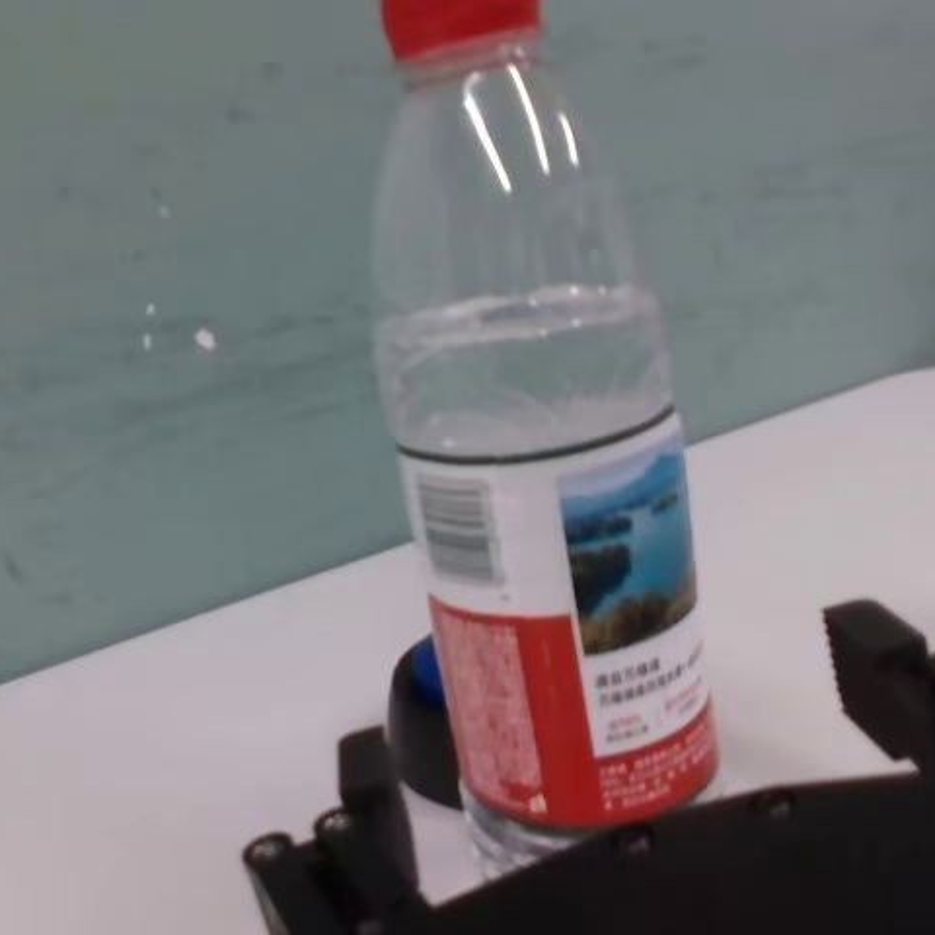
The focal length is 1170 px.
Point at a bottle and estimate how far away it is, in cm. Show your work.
Pixel: (521, 345)
Endpoints: (398, 444), (671, 390)
Apparent size = √((671 − 398)² + (444 − 390)²) = 278 px
True size ≈ 6.0 cm
Distance = focal length × true size ÷ apparent size = 1170 × 6.0 ÷ 278 = 25.3 cm
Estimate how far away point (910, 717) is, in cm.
17.8
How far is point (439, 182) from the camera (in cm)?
24.5
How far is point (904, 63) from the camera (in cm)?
67.7
